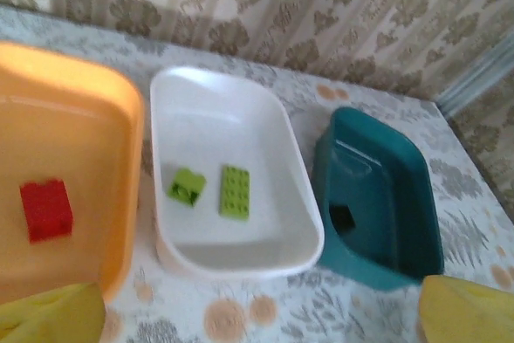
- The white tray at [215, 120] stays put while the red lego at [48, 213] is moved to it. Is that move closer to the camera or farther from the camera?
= farther
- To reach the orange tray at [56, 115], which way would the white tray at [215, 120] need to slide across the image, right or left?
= left
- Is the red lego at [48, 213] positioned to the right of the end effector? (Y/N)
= N
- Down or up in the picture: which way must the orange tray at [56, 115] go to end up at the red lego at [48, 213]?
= down
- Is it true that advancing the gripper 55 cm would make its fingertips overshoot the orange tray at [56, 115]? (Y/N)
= Y
